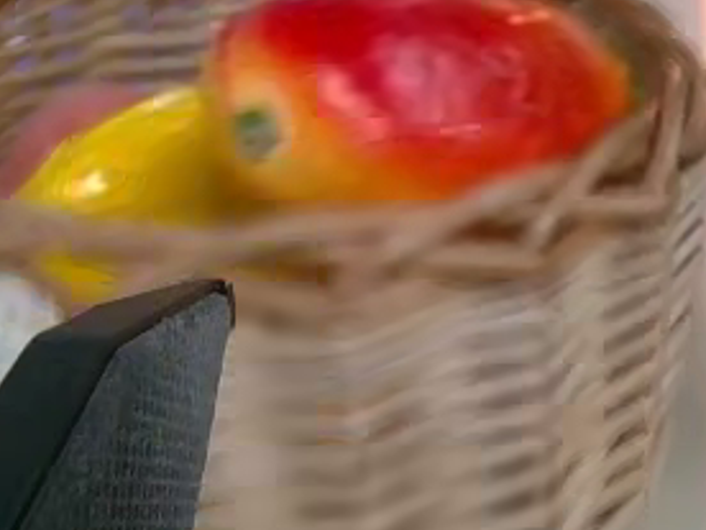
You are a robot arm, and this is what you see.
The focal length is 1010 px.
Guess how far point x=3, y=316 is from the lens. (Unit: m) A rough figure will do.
~0.14 metres
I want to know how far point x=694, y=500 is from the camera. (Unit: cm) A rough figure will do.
~25 centimetres
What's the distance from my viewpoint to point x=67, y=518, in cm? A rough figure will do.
~7 centimetres
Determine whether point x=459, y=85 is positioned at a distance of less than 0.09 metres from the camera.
No
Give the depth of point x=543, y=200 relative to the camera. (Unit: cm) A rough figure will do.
~17 centimetres
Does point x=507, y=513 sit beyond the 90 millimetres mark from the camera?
Yes
